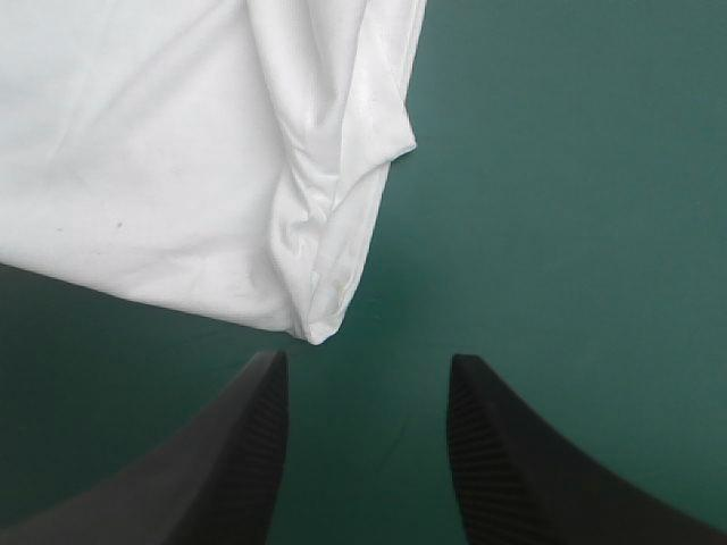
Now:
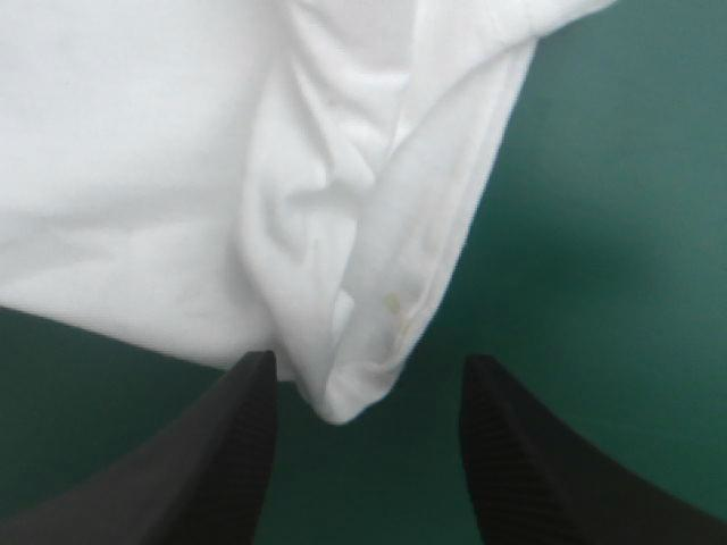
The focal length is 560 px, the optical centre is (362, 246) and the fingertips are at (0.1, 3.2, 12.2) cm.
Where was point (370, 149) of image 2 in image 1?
[325, 205]
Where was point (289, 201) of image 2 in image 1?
[291, 227]
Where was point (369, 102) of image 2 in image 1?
[324, 186]
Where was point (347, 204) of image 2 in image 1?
[315, 232]
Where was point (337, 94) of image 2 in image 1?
[311, 183]
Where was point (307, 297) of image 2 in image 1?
[299, 271]
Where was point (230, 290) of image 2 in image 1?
[256, 283]
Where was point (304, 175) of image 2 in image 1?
[298, 215]
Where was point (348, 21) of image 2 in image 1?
[312, 156]
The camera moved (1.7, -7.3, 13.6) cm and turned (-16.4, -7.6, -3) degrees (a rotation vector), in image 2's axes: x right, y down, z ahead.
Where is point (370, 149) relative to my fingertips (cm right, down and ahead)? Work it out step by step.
Same point in image 1: (325, 205)
Lens distortion: small
With the camera's turn undone = (325, 205) rotated by (16.4, 7.6, 3) degrees = (407, 35)
Parallax in y = 35 - 149 = -114 px
Pixels from centre = 35 - 246 = -211 px
Depth = (focal length * move down - pixels from centre * move ahead) / parallax = (560 * (-7.3) - (-211) * 13.6) / (-114) = (-4088 - (-2869.6)) / (-114) = -1218.4 / (-114) = 10.7 cm
Right of the camera = (x - centre x) * depth / focal length = (370 - 362) * 10.7 / 560 = 0.2 cm
Down from the camera = (y - centre y) * depth / focal length = (149 - 246) * 10.7 / 560 = -1.9 cm
From the fingertips = (right, down, depth) - fingertips = (0.2, -1.9, 10.7) - (0.1, 3.2, 12.2) = (0.1, -5.1, -1.5) cm
Would closing now pinch that exact spot? no
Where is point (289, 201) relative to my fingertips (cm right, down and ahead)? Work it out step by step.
Same point in image 1: (291, 227)
Lens distortion: small
With the camera's turn undone = (291, 227) rotated by (16.4, 7.6, 3) degrees = (370, 59)
Parallax in y = 59 - 201 = -142 px
Pixels from centre = 59 - 246 = -187 px
Depth = (focal length * move down - pixels from centre * move ahead) / parallax = (560 * (-7.3) - (-187) * 13.6) / (-142) = (-4088 - (-2543.2)) / (-142) = -1544.8 / (-142) = 10.9 cm
Right of the camera = (x - centre x) * depth / focal length = (289 - 362) * 10.9 / 560 = -1.4 cm
Down from the camera = (y - centre y) * depth / focal length = (201 - 246) * 10.9 / 560 = -0.9 cm
From the fingertips = (right, down, depth) - fingertips = (-1.4, -0.9, 10.9) - (0.1, 3.2, 12.2) = (-1.5, -4.1, -1.3) cm
Would closing now pinch that exact spot? no
